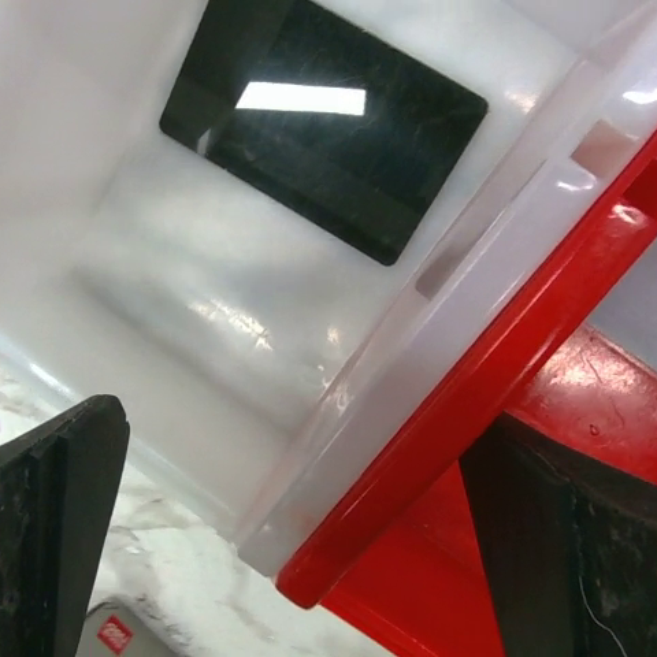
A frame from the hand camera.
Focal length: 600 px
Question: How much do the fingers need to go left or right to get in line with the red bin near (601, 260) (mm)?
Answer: right: 52mm

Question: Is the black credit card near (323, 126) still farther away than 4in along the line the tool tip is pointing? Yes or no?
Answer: no

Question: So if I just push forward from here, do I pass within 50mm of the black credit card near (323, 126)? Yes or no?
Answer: yes

